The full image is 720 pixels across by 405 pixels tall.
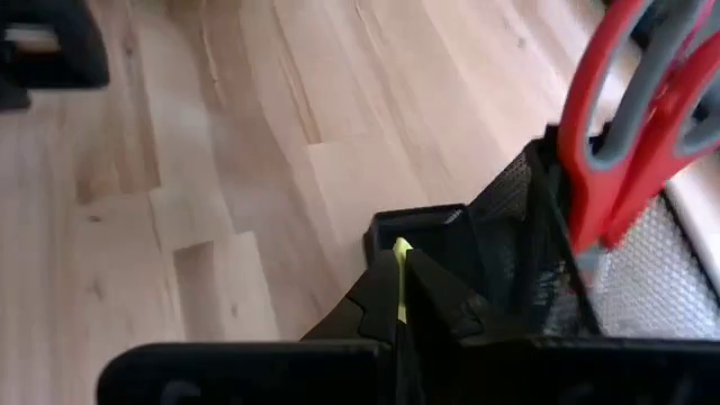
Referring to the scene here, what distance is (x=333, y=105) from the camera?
253 mm

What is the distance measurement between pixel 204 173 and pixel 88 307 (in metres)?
0.09

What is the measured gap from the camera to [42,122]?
21.5 centimetres

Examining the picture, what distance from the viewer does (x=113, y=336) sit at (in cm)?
17.7

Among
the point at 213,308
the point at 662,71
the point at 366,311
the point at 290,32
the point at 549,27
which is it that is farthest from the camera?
the point at 549,27

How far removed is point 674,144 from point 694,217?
191mm

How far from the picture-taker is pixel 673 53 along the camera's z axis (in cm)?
11.2

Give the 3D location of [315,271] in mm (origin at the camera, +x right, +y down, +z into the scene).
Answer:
(-29, 39, 205)

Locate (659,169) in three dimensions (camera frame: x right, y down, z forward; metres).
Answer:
(0.107, -0.012, 0.132)

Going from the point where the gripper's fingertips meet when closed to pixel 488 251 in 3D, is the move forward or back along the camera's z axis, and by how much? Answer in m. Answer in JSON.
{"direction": "forward", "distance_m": 0.069}

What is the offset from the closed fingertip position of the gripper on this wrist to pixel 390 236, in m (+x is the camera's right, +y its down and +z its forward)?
(0.003, 0.000, 0.096)

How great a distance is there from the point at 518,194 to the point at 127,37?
0.27m

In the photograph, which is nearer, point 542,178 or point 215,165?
point 542,178

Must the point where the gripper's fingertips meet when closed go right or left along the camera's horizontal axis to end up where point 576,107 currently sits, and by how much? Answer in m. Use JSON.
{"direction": "right", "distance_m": 0.058}

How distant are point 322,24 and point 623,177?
0.24 m

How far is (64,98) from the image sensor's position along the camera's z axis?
223 millimetres

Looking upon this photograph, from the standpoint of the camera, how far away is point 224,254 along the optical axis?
201mm

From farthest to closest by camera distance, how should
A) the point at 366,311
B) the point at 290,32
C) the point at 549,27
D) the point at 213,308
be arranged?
the point at 549,27 → the point at 290,32 → the point at 213,308 → the point at 366,311

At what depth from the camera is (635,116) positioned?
12.2cm

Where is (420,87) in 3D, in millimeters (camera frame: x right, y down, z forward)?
(40, -87, 272)

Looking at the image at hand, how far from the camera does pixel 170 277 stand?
192 millimetres

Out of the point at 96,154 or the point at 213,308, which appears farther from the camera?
the point at 96,154

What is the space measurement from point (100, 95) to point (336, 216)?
0.557 ft

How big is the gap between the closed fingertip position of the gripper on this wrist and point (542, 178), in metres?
0.07

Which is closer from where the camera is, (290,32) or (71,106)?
(71,106)

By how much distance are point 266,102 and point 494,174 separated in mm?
164

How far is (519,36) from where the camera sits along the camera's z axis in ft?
1.02
